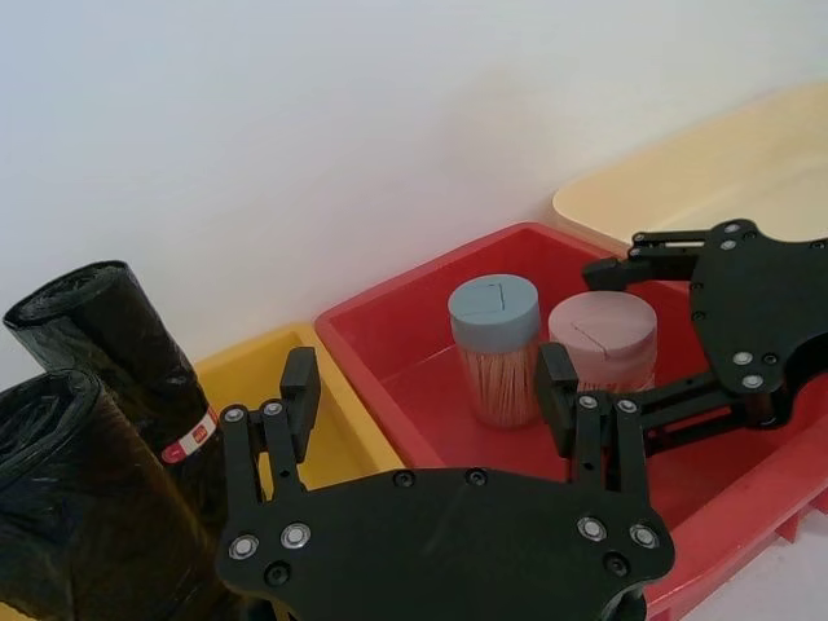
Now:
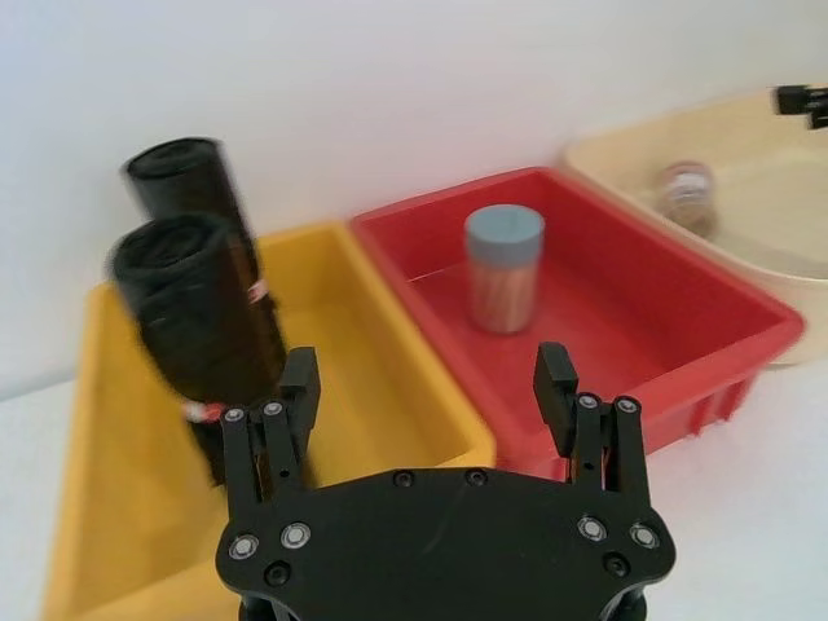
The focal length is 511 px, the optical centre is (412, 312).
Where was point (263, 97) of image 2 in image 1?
[190, 201]
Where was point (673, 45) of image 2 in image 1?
[645, 73]
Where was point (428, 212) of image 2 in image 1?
[405, 295]
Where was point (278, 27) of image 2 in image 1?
[195, 123]
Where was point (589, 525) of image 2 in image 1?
on the gripper
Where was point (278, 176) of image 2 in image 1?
[223, 284]
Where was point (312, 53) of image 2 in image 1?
[240, 144]
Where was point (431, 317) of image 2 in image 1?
[415, 431]
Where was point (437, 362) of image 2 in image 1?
hidden
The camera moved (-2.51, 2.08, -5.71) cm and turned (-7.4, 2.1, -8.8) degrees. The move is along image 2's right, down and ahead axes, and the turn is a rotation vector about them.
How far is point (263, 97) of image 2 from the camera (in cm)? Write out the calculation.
Match in image 1: (190, 201)
Lens distortion: small
Without the rotation = (190, 201) rotated by (7.4, -2.1, 8.8) degrees = (184, 90)
Parallax in x = 184 - 263 = -79 px
Pixels from centre = 184 - 412 = -228 px
Depth = (focal length * move right - pixels from centre * move ahead) / parallax = (511 * (-2.51) - (-228) * (-5.71)) / (-79) = (-1282.61 - 1301.88) / (-79) = -2584.49 / (-79) = 32.7 cm
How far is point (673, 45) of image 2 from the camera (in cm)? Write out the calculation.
Match in image 1: (645, 73)
Lens distortion: small
Without the rotation = (645, 73) rotated by (7.4, -2.1, 8.8) degrees = (678, 33)
Parallax in y = 33 - 45 = -12 px
Pixels from centre = 33 - 312 = -279 px
Depth = (focal length * move down - pixels from centre * move ahead) / parallax = (511 * 2.08 - (-279) * (-5.71)) / (-12) = (1062.88 - 1593.09) / (-12) = -530.21 / (-12) = 44.2 cm
